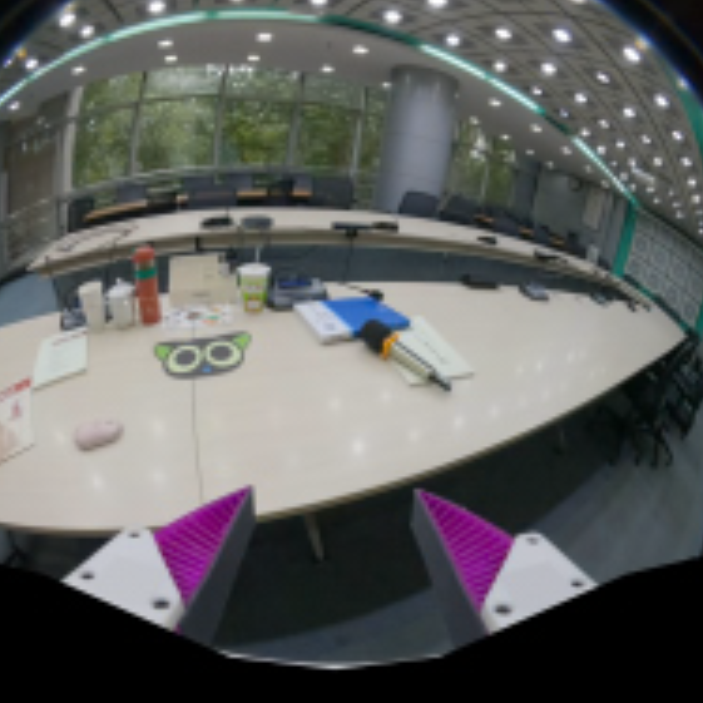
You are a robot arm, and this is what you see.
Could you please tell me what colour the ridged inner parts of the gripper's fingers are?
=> Bright purple or magenta
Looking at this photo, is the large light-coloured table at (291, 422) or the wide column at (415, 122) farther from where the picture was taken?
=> wide column
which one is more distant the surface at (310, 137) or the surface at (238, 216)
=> surface at (310, 137)
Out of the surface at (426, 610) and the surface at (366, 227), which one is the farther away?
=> surface at (366, 227)
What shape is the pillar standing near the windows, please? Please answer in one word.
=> Cylindrical
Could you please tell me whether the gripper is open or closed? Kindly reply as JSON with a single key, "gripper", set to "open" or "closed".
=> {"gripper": "open"}
